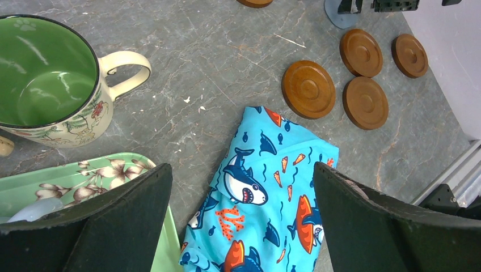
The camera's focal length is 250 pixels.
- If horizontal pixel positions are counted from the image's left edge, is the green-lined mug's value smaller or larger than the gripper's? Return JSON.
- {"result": "smaller"}
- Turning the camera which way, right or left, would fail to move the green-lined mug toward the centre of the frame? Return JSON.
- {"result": "right"}
